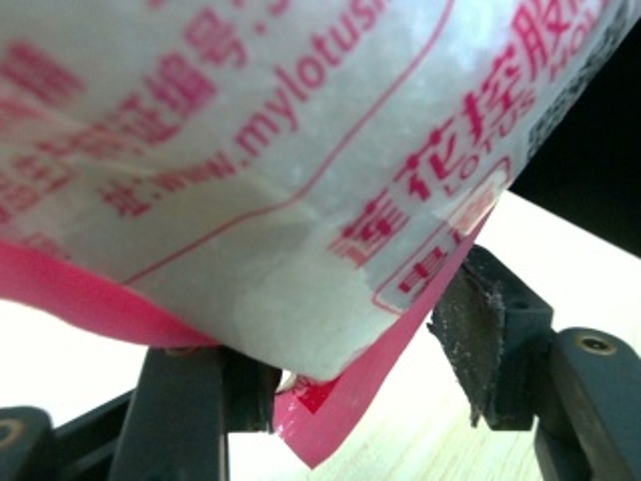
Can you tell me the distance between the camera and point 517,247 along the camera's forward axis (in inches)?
10.74

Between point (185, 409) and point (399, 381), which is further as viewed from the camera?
point (399, 381)

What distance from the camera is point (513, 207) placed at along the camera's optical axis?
0.32 meters

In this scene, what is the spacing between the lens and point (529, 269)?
0.25m

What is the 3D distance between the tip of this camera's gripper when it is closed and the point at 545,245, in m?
0.22

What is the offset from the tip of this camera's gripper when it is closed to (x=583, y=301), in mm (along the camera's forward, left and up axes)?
(129, -136, -28)

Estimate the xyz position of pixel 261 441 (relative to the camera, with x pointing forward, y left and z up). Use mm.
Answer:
(137, 19, -64)

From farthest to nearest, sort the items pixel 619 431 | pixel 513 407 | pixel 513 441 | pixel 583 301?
1. pixel 583 301
2. pixel 513 441
3. pixel 513 407
4. pixel 619 431

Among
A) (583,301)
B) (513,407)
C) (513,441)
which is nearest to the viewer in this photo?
(513,407)

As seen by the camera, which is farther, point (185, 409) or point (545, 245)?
point (545, 245)

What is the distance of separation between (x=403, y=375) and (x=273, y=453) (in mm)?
61

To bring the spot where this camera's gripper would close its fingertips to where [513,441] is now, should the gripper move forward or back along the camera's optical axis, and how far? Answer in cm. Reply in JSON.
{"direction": "forward", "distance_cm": 4.5}

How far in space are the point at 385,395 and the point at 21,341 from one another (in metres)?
0.13

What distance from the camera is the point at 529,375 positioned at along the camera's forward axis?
0.07 m

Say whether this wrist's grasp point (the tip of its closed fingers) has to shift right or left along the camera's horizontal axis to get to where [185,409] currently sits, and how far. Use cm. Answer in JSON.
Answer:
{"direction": "left", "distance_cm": 2.9}

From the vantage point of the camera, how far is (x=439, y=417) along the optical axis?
0.522ft

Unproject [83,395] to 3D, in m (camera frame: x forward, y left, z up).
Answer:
(0.136, 0.075, -0.049)

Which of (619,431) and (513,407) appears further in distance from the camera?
(513,407)

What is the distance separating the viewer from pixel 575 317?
0.23m

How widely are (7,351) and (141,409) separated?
0.391 feet

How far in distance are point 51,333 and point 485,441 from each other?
15.9cm

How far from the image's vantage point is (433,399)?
16.5 centimetres

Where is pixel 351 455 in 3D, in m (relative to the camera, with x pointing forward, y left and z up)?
(0.139, -0.010, -0.070)

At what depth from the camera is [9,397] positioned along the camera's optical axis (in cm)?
13.1

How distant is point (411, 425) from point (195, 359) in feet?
0.37

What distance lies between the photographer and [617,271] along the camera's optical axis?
278mm

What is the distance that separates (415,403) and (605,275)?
0.18m
